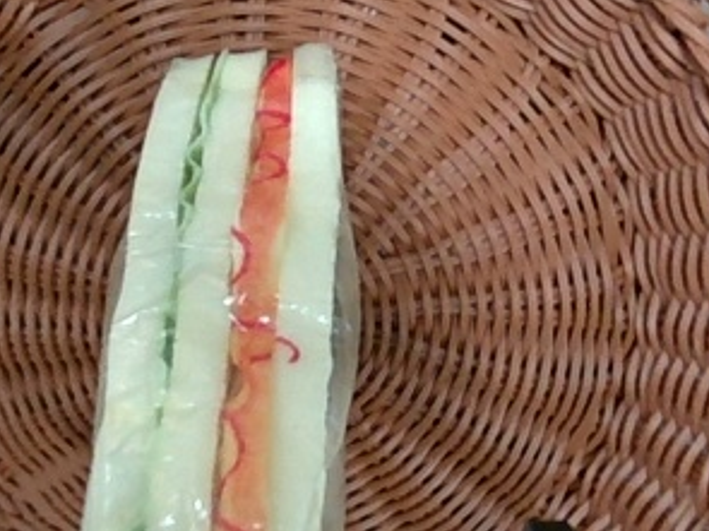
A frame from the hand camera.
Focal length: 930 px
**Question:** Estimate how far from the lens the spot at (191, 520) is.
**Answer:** 18.5 cm.

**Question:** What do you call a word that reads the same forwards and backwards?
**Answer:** A palindrome

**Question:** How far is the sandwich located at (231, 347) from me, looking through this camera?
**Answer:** 20.2 cm.

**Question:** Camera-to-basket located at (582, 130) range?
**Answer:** 27.1 cm.

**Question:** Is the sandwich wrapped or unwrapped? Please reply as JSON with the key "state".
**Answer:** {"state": "wrapped"}

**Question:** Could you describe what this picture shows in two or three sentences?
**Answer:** A layered sandwich in clear plastic wrap lies in a woven reddish-brown wicker basket. Its pale layers have a green filling on one side and an orange-red filling with wavy red lines on the other. A small dark object just pokes in at the bottom edge.

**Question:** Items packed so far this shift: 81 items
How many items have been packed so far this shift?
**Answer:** 81 items

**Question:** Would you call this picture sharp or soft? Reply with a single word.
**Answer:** Soft

